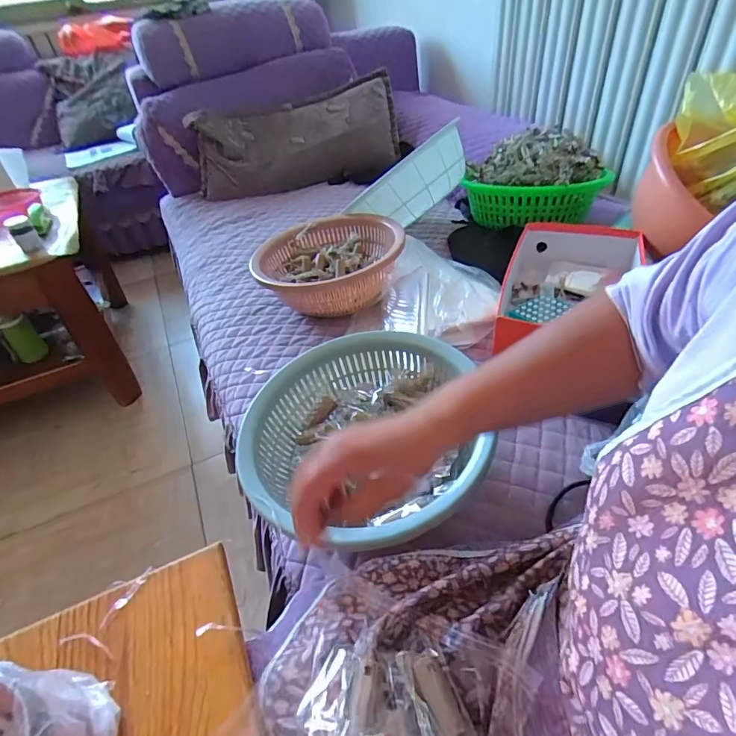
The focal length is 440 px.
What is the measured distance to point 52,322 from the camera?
1.361 m

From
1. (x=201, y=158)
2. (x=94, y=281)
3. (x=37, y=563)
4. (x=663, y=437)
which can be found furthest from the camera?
(x=94, y=281)

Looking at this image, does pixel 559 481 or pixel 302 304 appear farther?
pixel 302 304

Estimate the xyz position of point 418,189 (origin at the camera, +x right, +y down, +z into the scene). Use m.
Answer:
(0.099, -0.352, 0.876)

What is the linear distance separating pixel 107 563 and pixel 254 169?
1125 mm

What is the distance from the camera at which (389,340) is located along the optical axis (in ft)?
1.943

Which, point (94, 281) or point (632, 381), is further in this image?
point (94, 281)

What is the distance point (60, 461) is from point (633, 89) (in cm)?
177.5

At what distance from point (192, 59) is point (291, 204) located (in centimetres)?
55.4

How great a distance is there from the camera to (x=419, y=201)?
0.897 m

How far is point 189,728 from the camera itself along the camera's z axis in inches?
12.79

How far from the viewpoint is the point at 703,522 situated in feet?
0.569

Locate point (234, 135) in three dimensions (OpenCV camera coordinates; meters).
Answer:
(-0.394, -0.687, 1.314)

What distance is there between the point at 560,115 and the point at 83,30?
2.026m

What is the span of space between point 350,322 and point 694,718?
28.31 inches

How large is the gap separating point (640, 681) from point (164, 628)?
0.359m

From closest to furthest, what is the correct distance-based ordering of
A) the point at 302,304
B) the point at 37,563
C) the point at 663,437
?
the point at 663,437 < the point at 302,304 < the point at 37,563

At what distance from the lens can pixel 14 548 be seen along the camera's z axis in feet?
3.468

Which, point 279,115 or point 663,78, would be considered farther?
point 279,115

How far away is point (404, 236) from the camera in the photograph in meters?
0.814

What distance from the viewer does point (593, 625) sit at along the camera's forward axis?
198 mm

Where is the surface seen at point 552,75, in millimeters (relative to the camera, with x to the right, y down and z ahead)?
(559, -884, 1345)

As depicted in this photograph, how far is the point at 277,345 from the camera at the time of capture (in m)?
0.795
